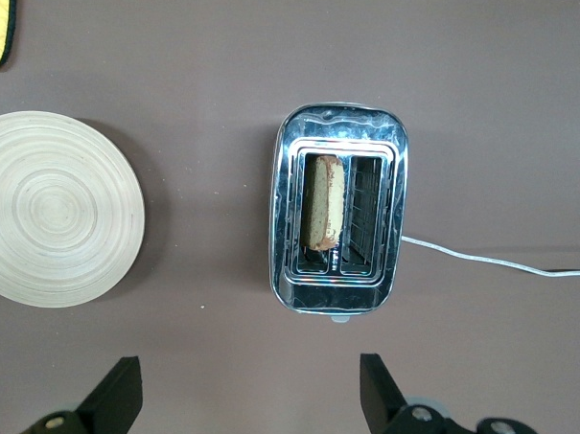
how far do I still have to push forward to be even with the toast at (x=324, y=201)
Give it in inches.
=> approximately 9.4 in
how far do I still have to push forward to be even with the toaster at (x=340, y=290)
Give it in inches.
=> approximately 10.8 in
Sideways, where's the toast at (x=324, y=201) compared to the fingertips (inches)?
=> 2.6 in right
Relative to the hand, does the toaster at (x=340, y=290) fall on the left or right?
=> right
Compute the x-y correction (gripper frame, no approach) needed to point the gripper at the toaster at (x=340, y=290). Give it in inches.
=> 3.6 in right / 1.9 in down
